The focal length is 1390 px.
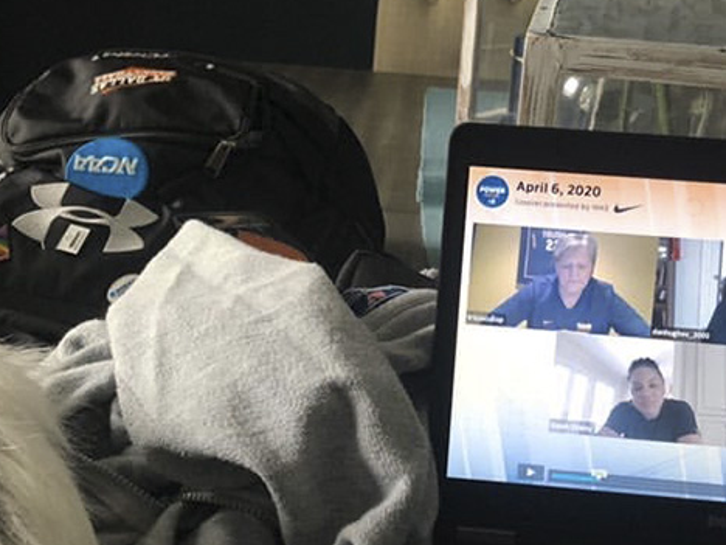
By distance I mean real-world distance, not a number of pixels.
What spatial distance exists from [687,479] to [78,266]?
58cm

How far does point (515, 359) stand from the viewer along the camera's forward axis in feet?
2.66

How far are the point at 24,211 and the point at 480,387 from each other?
0.58 m

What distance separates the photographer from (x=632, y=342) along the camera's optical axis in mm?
807

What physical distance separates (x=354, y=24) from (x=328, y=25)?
0.21 ft

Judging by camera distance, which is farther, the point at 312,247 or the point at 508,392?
the point at 312,247

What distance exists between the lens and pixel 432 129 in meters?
1.85

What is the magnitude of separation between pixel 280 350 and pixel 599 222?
204 mm

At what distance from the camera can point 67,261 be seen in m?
1.18

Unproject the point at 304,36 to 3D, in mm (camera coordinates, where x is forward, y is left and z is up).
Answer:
(3404, 143, 578)

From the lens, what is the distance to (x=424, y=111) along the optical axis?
6.49ft

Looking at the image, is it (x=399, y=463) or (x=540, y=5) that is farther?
(x=540, y=5)

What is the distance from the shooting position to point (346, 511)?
0.75 meters

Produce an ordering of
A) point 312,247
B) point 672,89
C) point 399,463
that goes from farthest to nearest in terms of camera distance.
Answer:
point 312,247
point 672,89
point 399,463

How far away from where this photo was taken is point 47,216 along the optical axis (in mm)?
1226

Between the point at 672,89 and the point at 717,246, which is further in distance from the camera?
the point at 672,89

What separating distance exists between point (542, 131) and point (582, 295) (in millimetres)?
99

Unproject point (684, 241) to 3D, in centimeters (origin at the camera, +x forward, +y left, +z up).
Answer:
(81, -19, 2)

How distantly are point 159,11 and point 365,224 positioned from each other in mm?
2170

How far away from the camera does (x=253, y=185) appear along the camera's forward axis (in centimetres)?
135

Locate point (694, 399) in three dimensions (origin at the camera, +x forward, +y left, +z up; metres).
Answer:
(0.81, -0.19, -0.07)

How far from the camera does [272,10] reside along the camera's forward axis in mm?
3400

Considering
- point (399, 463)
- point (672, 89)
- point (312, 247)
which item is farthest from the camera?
point (312, 247)
